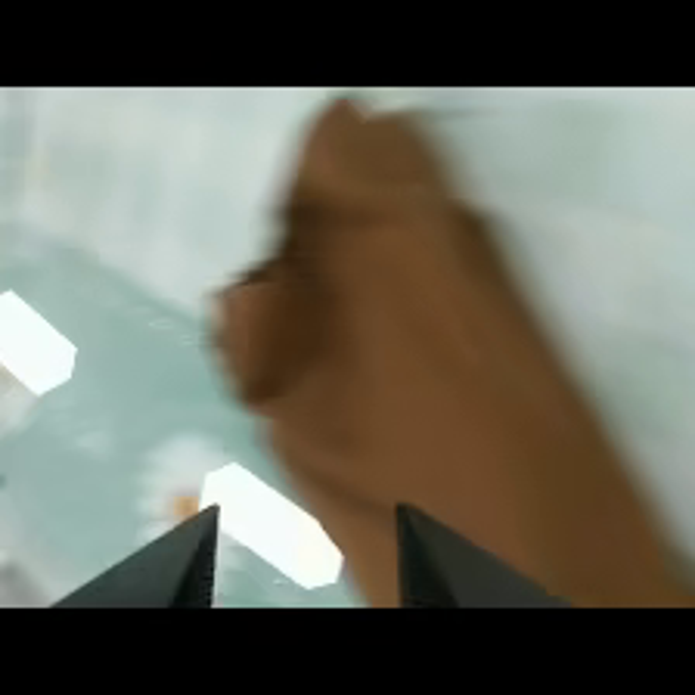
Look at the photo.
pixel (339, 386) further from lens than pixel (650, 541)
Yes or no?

Yes

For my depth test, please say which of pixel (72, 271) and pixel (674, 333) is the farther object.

Pixel (72, 271)

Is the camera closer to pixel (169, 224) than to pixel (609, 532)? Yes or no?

No

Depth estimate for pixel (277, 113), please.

~16.4 inches

